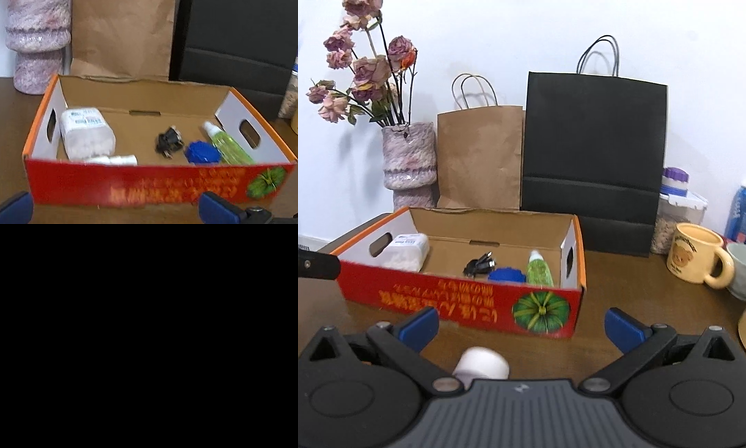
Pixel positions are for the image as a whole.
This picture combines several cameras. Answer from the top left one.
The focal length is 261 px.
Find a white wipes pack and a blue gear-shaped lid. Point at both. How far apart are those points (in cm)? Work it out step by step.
White wipes pack: at (85, 130), depth ≈ 34.5 cm
Blue gear-shaped lid: at (202, 153), depth ≈ 36.4 cm
Offset in the image plane ≈ 16.9 cm
Depth offset = 36.4 − 34.5 = 1.9 cm
Total distance = √(offset in the image plane² + depth offset²) = √(16.9² + 1.9²) = 17.0 cm
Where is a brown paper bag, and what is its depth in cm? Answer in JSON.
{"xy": [121, 22], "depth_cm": 47.9}
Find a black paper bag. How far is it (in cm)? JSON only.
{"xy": [240, 25], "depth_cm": 42.6}
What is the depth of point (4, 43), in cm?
56.9
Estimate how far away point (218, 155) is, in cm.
36.6
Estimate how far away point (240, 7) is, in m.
0.408
